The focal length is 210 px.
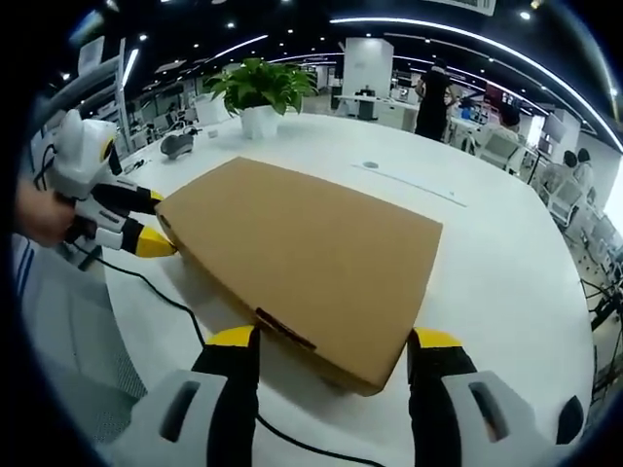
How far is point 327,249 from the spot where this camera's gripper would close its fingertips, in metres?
0.050

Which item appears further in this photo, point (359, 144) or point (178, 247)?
point (359, 144)

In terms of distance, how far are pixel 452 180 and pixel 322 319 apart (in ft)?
1.770

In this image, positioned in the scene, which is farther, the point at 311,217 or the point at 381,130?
the point at 381,130

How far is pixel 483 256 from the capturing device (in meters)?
0.266

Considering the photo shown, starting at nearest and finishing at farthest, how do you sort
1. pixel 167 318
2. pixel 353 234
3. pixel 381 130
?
pixel 353 234, pixel 167 318, pixel 381 130

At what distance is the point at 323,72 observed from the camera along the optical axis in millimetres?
4548

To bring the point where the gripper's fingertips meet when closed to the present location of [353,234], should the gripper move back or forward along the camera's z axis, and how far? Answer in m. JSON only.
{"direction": "forward", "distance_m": 0.020}

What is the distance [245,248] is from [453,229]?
330mm

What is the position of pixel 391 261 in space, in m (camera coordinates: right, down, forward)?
(0.042, 0.015, 0.130)

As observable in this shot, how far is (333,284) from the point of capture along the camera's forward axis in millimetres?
117

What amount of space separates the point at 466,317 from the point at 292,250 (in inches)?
8.53

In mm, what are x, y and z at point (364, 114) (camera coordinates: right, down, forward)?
(872, -2937, 4177)

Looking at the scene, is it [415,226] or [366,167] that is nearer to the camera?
[415,226]

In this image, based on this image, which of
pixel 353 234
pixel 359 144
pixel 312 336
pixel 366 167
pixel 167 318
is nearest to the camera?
pixel 312 336

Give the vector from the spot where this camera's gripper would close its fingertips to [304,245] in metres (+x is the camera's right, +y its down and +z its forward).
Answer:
(-0.027, -0.050, 0.012)

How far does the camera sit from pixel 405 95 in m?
4.170

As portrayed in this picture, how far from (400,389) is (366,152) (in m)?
0.578

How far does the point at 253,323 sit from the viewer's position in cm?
12.1

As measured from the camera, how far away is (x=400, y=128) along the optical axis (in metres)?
2.620

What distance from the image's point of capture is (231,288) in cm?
11.3

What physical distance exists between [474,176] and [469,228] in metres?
0.348

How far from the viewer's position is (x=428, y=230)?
0.154 m

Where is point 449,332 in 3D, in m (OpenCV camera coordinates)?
(0.135, 0.104, 0.181)

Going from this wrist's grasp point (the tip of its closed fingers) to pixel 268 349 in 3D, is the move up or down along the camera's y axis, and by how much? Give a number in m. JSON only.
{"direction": "down", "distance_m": 0.050}

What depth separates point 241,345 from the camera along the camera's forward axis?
0.279 ft

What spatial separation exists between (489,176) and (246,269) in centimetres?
81.2
